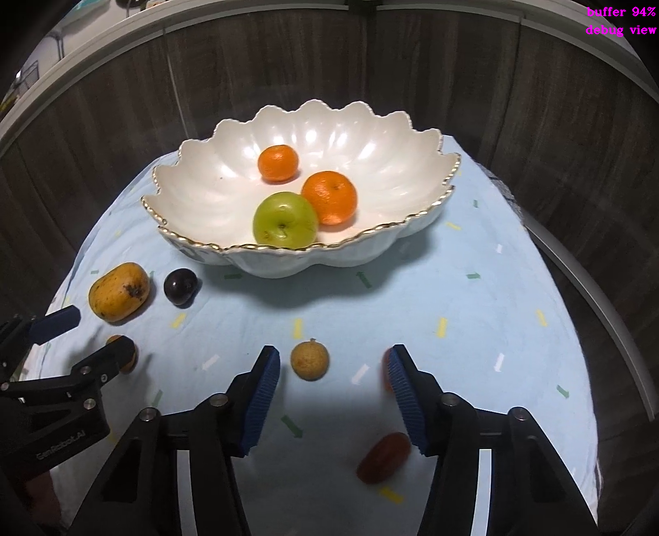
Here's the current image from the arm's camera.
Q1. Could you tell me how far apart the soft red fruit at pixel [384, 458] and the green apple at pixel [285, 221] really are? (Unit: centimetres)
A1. 15.1 cm

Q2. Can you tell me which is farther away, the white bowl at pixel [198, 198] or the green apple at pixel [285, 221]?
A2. The white bowl

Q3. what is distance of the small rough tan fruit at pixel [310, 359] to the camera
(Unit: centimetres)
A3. 13.2 cm

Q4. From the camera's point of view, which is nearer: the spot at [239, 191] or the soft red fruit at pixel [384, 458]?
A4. The soft red fruit at pixel [384, 458]

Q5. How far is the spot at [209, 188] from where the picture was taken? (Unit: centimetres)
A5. 24.3 cm

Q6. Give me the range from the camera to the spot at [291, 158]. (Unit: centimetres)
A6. 23.9 cm

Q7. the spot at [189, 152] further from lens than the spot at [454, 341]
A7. Yep

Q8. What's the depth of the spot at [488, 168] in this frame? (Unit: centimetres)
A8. 34.9 cm

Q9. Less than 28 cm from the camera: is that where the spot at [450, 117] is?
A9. Nope

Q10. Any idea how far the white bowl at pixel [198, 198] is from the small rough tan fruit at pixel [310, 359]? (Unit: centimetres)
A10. 20.4 cm

